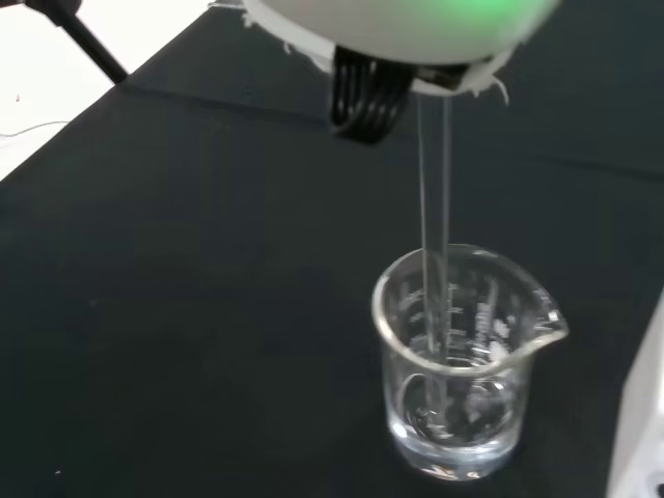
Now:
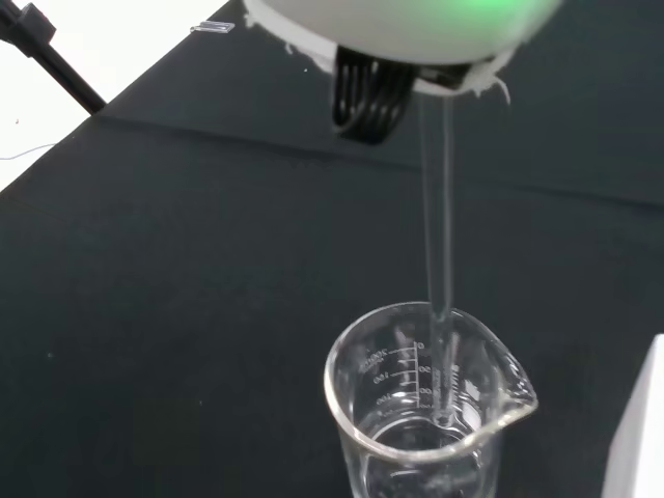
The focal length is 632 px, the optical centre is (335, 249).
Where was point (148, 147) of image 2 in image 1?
[173, 116]
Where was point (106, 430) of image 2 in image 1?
[150, 371]
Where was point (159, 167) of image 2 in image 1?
[185, 134]
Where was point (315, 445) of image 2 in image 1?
[348, 385]
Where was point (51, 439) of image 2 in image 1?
[98, 380]
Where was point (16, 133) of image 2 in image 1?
[14, 112]
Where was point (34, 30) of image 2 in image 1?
[64, 1]
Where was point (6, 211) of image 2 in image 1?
[38, 173]
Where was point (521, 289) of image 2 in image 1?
[537, 248]
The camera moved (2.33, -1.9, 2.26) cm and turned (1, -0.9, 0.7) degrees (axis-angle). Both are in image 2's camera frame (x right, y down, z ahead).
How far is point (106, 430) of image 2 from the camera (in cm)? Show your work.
In image 1: (150, 371)
Lens distortion: small
With the camera's turn undone = (150, 371) rotated by (-1, 0.9, -0.7) degrees = (162, 384)
Parallax in x = 162 − 106 = 56 px
Pixels from centre = 162 − 335 = -173 px
Depth = (focal length × move right − pixels from centre × move ahead) ÷ parallax = (632 × 2.33 − (-173) × 2.26) ÷ 56 = (1472.56 − (-390.98)) ÷ 56 = 1863.54 ÷ 56 = 33.3 cm
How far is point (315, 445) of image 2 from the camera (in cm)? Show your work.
In image 1: (348, 385)
Lens distortion: small
With the camera's turn undone = (348, 385) rotated by (-1, 0.9, -0.7) degrees = (360, 396)
Parallax in y = 396 − 445 = -49 px
Pixels from centre = 396 − 249 = 147 px
Depth = (focal length × move down − pixels from centre × move ahead) ÷ parallax = (632 × (-1.9) − 147 × 2.26) ÷ (-49) = (-1200.8 − 332.22) ÷ (-49) = -1533.02 ÷ (-49) = 31.3 cm
